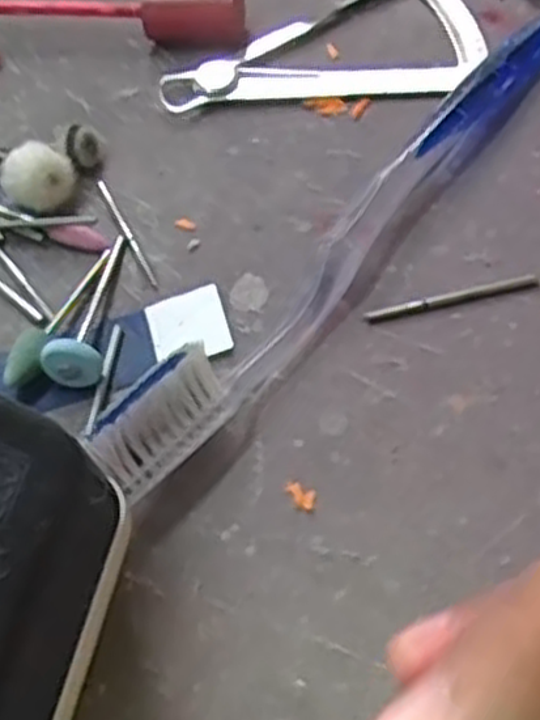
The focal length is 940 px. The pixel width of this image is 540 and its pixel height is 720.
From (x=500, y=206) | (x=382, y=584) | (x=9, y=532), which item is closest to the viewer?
(x=9, y=532)

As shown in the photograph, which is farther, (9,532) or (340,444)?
(340,444)

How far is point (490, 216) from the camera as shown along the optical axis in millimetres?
246

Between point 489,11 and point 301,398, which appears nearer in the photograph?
point 301,398

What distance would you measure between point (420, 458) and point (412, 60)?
5.28 inches

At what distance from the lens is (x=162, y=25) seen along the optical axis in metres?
0.286

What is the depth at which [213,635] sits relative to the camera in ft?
0.649

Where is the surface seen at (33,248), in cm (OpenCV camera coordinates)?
(-6.4, -3.1, 25.8)

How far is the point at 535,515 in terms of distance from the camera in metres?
0.202

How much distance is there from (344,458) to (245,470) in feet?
0.075

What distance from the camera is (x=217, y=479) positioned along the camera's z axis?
0.216 meters

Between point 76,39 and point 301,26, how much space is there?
7.3 centimetres

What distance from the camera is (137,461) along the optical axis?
0.671ft

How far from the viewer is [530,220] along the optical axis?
243mm

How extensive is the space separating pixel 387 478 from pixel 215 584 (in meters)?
0.044

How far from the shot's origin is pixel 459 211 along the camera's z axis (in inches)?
9.81

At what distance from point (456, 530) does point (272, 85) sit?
5.78 inches

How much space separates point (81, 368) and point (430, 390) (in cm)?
8.3

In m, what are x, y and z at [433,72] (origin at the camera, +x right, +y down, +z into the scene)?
(0.049, -0.086, 0.276)

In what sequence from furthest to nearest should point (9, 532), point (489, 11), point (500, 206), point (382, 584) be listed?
point (489, 11), point (500, 206), point (382, 584), point (9, 532)

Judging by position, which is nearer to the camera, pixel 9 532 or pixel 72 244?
pixel 9 532

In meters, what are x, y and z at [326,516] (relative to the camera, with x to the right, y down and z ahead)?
(0.013, 0.034, 0.209)

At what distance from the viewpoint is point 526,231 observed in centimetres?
24.1
